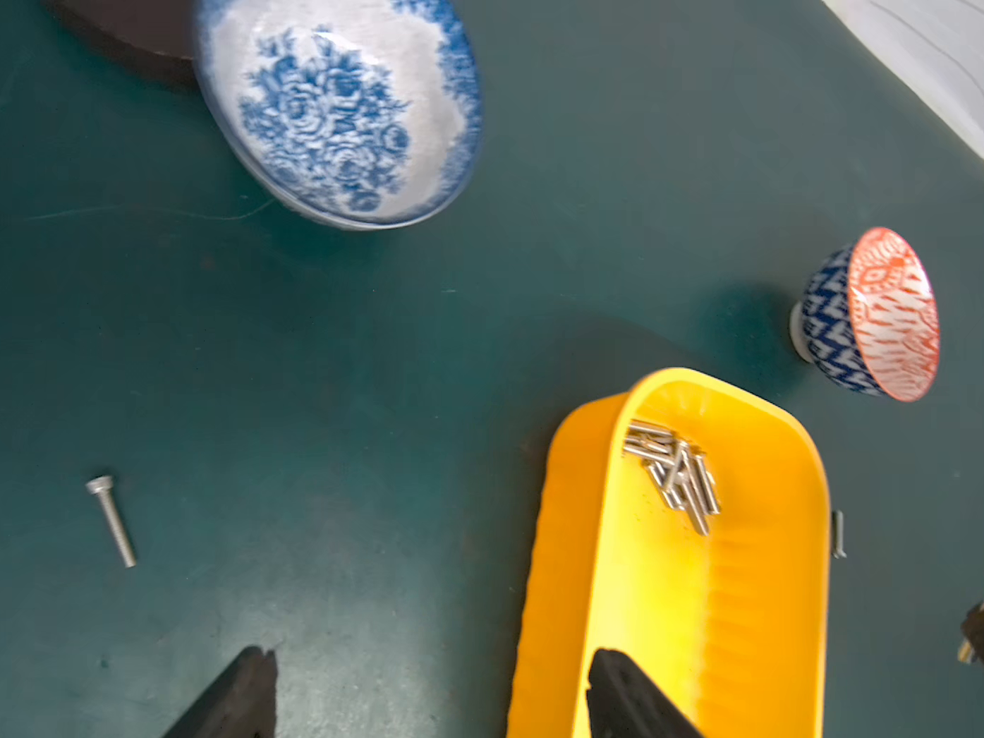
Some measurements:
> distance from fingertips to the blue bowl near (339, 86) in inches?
~9.3 inches
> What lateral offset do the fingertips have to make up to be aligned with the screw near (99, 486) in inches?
5.1 inches to the left
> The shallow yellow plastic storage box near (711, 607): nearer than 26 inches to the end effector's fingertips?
Yes
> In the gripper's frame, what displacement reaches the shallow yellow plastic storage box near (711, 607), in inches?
6.9 inches to the right, 5.9 inches down and 6.0 inches forward
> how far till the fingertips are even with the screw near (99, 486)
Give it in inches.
~3.5 inches
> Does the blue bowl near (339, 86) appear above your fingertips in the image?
Yes
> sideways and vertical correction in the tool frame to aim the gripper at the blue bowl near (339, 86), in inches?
1.8 inches to the left and 4.5 inches up
